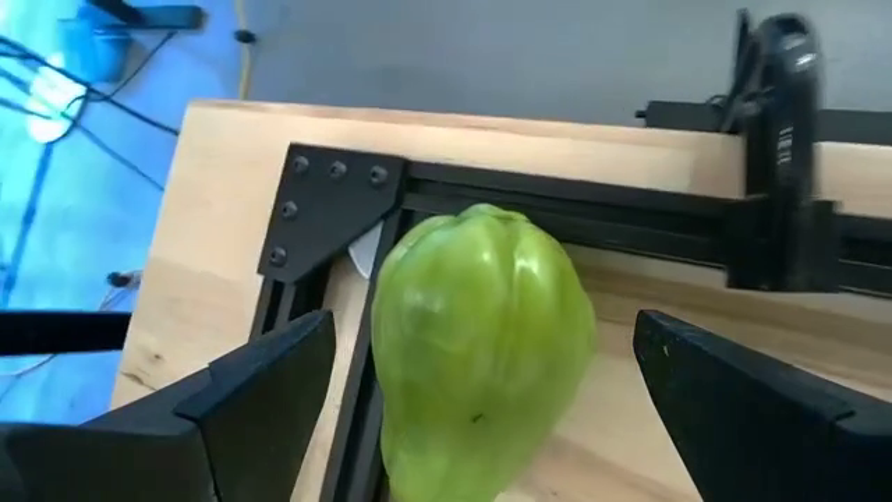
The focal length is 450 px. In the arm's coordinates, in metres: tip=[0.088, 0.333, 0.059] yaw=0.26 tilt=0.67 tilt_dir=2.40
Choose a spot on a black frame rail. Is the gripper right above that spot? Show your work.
Black frame rail: pixel (586, 209)
Where the gripper would land: (494, 333)
Offset right in the image ≈ 0.020 m
Offset up in the image ≈ 0.042 m
Image right, in the arm's axes = (cos(yaw), sin(yaw)) = (cos(0.26), sin(0.26)) = (0.966, 0.257)
Image up, in the arm's axes = (-sin(yaw), cos(yaw)) = (-0.257, 0.966)
Move = offset right × image right + offset up × image up = 0.020 × (0.966, 0.257) + 0.042 × (-0.257, 0.966) = (0.009, 0.046) m
New position = tip + move = (0.088, 0.333) + (0.009, 0.046) = (0.097, 0.379) m
Distance to move = √(0.009² + 0.046²) = 0.047 m
Lined up (within 0.02 m)? 0.047 ≥ 0.02, so no
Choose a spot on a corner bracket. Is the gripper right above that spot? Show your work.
Corner bracket: pixel (328, 202)
Where the gripper would land: (494, 333)
Offset right in the image ≈ -0.081 m
Offset up in the image ≈ 0.055 m
Image right, in the arm's axes = (cos(yaw), sin(yaw)) = (cos(0.26), sin(0.26)) = (0.966, 0.257)
Image up, in the arm's axes = (-sin(yaw), cos(yaw)) = (-0.257, 0.966)
Move = offset right × image right + offset up × image up = -0.081 × (0.966, 0.257) + 0.055 × (-0.257, 0.966) = (-0.092, 0.032) m
New position = tip + move = (0.088, 0.333) + (-0.092, 0.032) = (-0.004, 0.365) m
Distance to move = √((-0.092)² + 0.032²) = 0.097 m
Lined up (within 0.02 m)? 0.097 ≥ 0.02, so no
